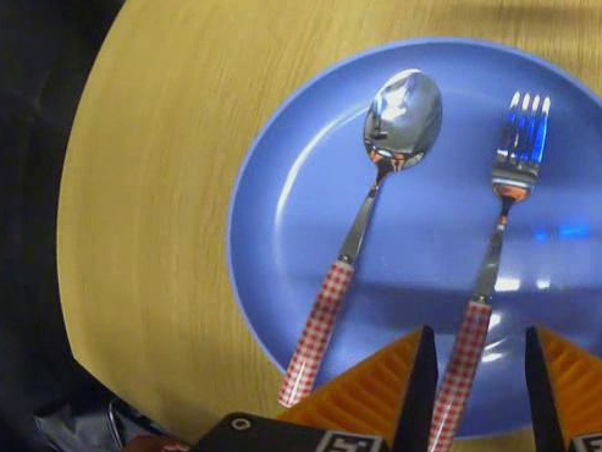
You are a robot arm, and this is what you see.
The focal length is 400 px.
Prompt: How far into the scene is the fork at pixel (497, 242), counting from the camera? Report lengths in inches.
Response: Looks like 6.5 inches.

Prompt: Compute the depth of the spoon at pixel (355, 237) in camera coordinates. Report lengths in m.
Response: That's 0.198 meters.

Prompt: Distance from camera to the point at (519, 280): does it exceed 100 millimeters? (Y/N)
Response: Y

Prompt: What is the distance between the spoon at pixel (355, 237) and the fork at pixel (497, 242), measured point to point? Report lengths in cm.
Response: Just about 6.9 centimeters.

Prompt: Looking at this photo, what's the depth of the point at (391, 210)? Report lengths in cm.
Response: I'd estimate 19.6 centimeters.

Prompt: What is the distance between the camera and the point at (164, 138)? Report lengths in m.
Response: 0.313 meters from the camera.

